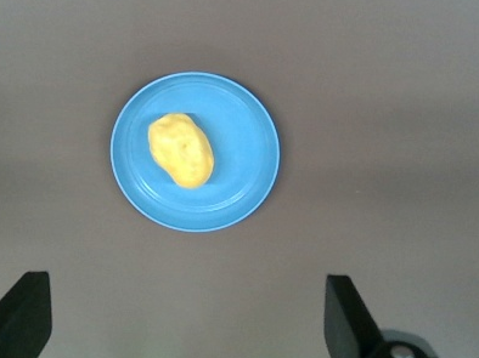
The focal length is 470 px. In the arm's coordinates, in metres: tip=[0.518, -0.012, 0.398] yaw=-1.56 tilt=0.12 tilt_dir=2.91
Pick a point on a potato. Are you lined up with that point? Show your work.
Potato: pixel (181, 151)
Spot straight below the gripper: (219, 89)
Error right in the image ≈ -0.042 m
Error up in the image ≈ -0.060 m
Image right, in the arm's axes = (cos(yaw), sin(yaw)) = (cos(-1.56), sin(-1.56)) = (0.011, -1.000)
Image up, in the arm's axes = (-sin(yaw), cos(yaw)) = (1.000, 0.011)
Move = error right · image right + error up · image up = -0.042 · (0.011, -1.000) + (-0.060) · (1.000, 0.011) = (-0.060, 0.041) m
Goal = tip + move = (0.518, -0.012) + (-0.060, 0.041) = (0.458, 0.029) m
Length of the move = √((-0.060)² + 0.041²) = 0.073 m
Lined up (within 0.02 m)? 0.073 ≥ 0.02, so no
